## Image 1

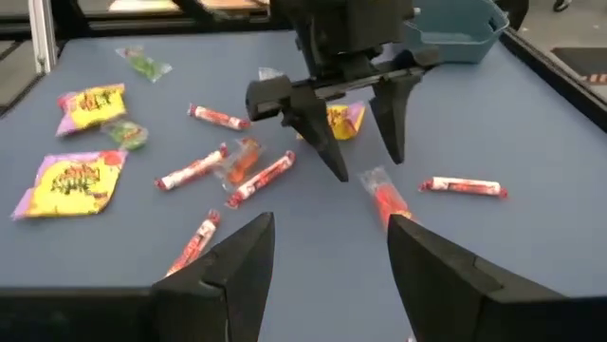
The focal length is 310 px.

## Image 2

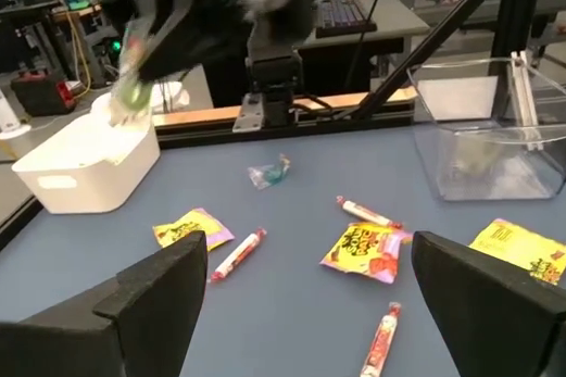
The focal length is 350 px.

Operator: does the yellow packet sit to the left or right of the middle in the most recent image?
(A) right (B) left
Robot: A
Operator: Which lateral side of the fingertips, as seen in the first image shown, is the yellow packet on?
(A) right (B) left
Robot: B
